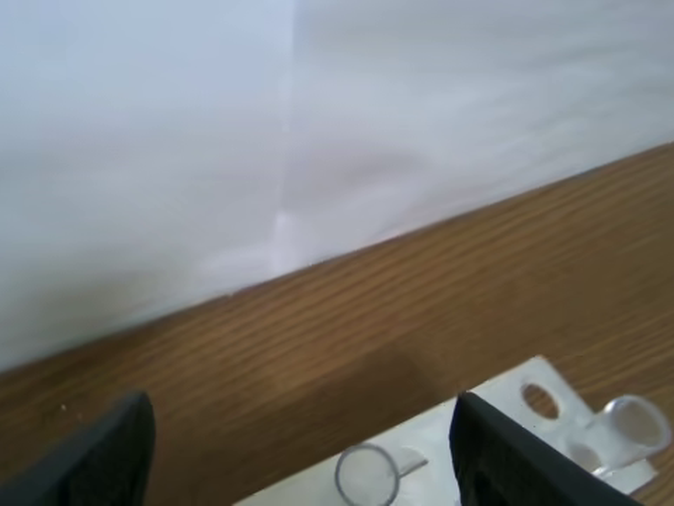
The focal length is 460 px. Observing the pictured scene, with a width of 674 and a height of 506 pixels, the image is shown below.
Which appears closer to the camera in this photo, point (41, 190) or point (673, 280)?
point (41, 190)

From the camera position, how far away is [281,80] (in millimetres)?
214

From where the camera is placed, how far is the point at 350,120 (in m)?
0.254

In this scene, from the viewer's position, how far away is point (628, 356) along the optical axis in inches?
12.40

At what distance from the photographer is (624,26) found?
32.2 cm

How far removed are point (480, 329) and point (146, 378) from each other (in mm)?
217

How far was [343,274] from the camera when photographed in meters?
0.332

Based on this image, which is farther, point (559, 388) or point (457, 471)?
point (559, 388)

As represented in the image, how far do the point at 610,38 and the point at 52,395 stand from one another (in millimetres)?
422

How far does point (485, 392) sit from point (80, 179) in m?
0.193

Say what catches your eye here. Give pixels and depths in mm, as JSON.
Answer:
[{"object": "white wall", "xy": [280, 141], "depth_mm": 238}, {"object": "rack", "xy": [531, 401], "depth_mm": 185}]

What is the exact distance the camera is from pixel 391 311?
1.035ft

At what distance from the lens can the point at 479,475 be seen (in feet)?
0.253

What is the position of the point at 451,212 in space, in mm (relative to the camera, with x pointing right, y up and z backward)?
(93, 33, -381)

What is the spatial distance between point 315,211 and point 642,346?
0.239 metres

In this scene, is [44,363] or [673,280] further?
[673,280]

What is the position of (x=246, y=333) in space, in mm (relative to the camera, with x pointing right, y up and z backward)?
(-58, -51, -287)

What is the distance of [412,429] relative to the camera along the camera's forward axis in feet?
0.546
